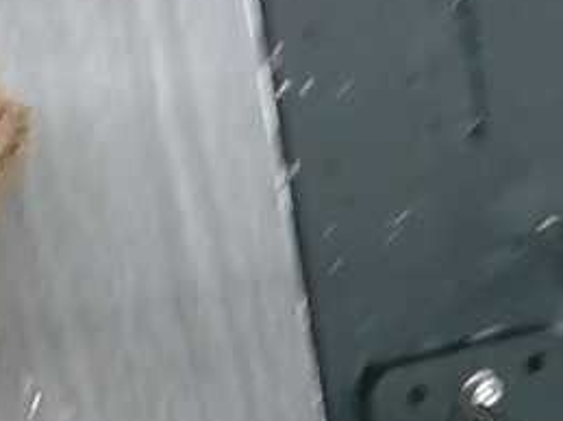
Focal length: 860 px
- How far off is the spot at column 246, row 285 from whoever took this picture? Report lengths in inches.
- About 9.7 inches
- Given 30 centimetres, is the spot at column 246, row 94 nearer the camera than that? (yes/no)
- Yes
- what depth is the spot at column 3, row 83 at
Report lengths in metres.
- About 0.222 metres
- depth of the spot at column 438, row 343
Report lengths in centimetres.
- About 26.3 centimetres
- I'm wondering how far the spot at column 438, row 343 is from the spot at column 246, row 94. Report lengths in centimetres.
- About 9.5 centimetres
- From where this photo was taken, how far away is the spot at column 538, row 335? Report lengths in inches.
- About 10.5 inches
